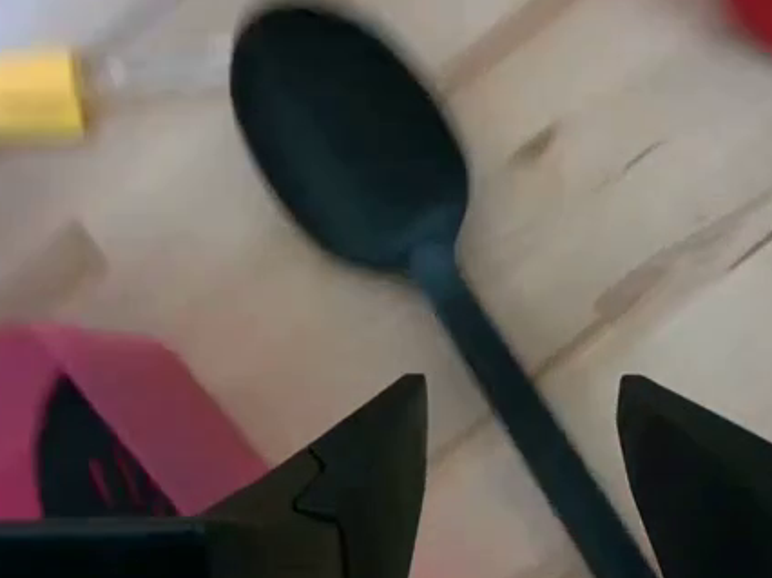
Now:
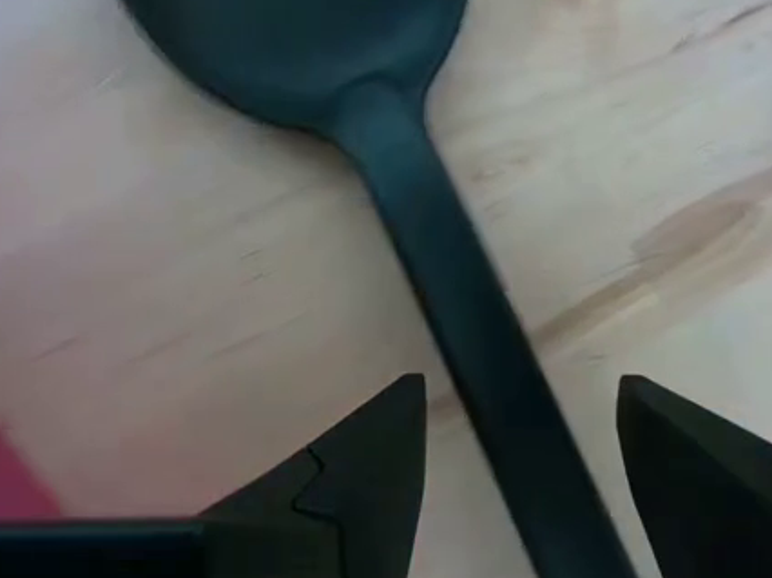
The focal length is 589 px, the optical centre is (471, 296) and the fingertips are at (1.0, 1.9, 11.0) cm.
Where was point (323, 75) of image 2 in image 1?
[395, 242]
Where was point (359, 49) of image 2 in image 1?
[414, 224]
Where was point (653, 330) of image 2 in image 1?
[617, 353]
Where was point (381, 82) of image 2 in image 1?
[427, 239]
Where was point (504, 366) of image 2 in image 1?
[517, 390]
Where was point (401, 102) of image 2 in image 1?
[441, 248]
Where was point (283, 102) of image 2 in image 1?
[375, 254]
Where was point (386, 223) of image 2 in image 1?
[445, 323]
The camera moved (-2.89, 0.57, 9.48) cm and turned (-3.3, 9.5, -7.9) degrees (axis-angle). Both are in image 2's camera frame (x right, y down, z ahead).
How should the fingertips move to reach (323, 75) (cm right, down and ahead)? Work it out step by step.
Same point in image 1: (395, 242)
Lens distortion: small
Corrected for the turn = (395, 242) rotated by (3.3, -9.5, 7.9) degrees = (303, 188)
Parallax in y = 188 - 75 = 113 px
Pixels from centre = 188 - 296 = -108 px
Depth = (focal length * move down - pixels from centre * move ahead) / parallax = (589 * 0.57 - (-108) * 9.48) / 113 = (335.73 - (-1023.84)) / 113 = 1359.57 / 113 = 12.0 cm
Right of the camera = (x - centre x) * depth / focal length = (323 - 471) * 12.0 / 589 = -3.0 cm
Down from the camera = (y - centre y) * depth / focal length = (75 - 296) * 12.0 / 589 = -4.5 cm
Offset = (right, down, depth) - fingertips = (-3.0, -4.5, 12.0) - (1.0, 1.9, 11.0) = (-4.0, -6.4, 1.0) cm
If I closed now, would that point be between the fingertips? no
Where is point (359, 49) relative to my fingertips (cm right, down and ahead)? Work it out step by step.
Same point in image 1: (414, 224)
Lens distortion: small
Corrected for the turn = (414, 224) rotated by (3.3, -9.5, 7.9) degrees = (326, 172)
Parallax in y = 172 - 49 = 123 px
Pixels from centre = 172 - 296 = -124 px
Depth = (focal length * move down - pixels from centre * move ahead) / parallax = (589 * 0.57 - (-124) * 9.48) / 123 = (335.73 - (-1175.52)) / 123 = 1511.25 / 123 = 12.3 cm
Right of the camera = (x - centre x) * depth / focal length = (359 - 471) * 12.3 / 589 = -2.3 cm
Down from the camera = (y - centre y) * depth / focal length = (49 - 296) * 12.3 / 589 = -5.2 cm
Offset = (right, down, depth) - fingertips = (-2.3, -5.2, 12.3) - (1.0, 1.9, 11.0) = (-3.3, -7.1, 1.3) cm
If I closed now, would that point be between the fingertips? no
